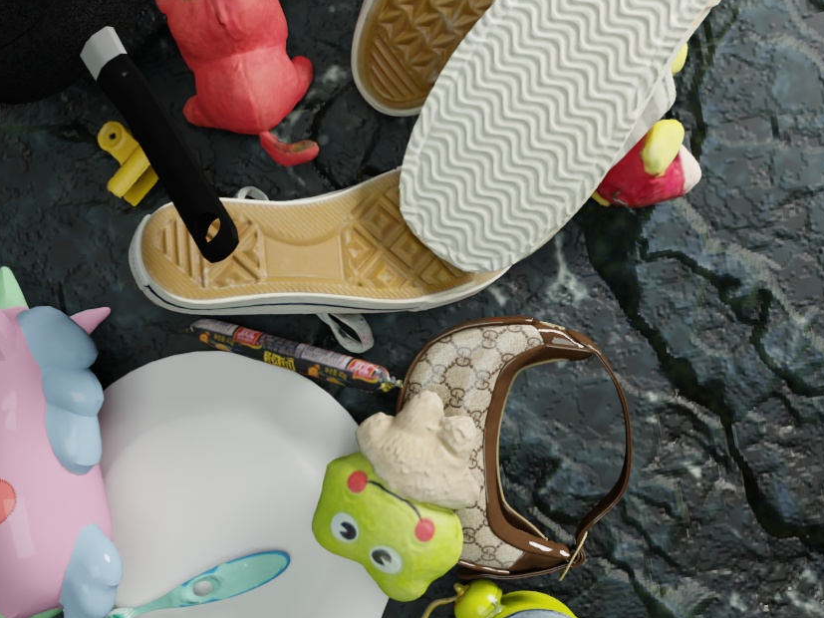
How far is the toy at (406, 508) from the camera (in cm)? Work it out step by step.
Opposite edges: (467, 416), (355, 562)
Real size across the view ≈ 10.6 cm
Size in pixels = √((467 - 355)² + (562 - 416)²) = 184 px
Focal length ≈ 910 px
Distance = focal length × real size / size in pixels = 910 × 10.6 / 184 = 52.4 cm
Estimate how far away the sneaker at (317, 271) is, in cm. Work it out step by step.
Opposite edges: (166, 309), (507, 268)
Real size across the view ≈ 21.0 cm
Size in pixels = √((507 - 166)² + (309 - 268)²) = 343 px
Distance = focal length × real size / size in pixels = 910 × 21.0 / 343 = 55.7 cm
